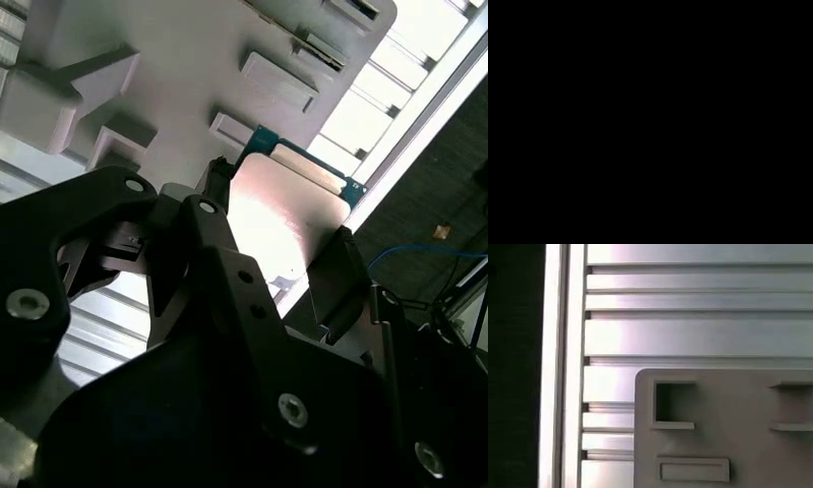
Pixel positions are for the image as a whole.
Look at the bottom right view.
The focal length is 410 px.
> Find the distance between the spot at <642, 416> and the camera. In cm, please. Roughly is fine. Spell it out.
Thirty-three centimetres
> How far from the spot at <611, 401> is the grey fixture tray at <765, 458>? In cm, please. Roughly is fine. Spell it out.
Thirteen centimetres
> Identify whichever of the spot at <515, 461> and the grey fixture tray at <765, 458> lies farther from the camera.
The spot at <515, 461>
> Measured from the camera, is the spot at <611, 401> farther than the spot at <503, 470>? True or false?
False
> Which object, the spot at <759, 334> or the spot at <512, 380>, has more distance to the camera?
The spot at <512, 380>
